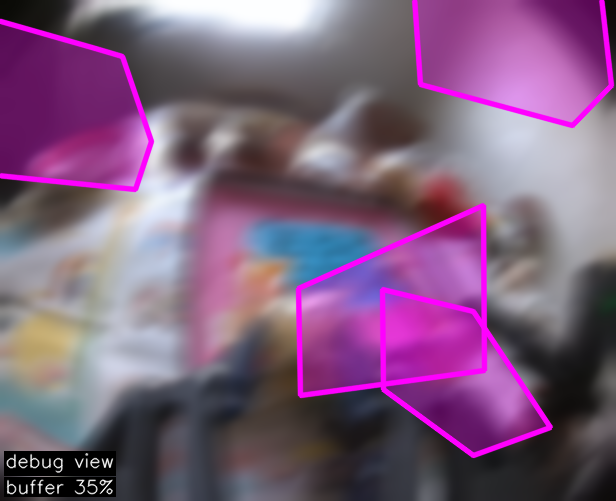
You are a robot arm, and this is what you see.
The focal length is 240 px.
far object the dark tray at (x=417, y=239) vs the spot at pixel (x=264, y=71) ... spot at pixel (x=264, y=71)
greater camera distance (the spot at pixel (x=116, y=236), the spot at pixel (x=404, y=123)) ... spot at pixel (x=404, y=123)
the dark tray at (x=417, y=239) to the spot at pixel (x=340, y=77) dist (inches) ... 45.8
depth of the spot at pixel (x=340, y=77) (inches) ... 38.7
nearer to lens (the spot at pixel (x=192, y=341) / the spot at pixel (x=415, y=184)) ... spot at pixel (x=192, y=341)
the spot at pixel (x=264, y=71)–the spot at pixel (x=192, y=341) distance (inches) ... 49.9
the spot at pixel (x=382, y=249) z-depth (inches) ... 12.4
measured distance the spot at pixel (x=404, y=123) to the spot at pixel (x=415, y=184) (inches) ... 35.4
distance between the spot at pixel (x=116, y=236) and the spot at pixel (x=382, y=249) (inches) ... 12.9
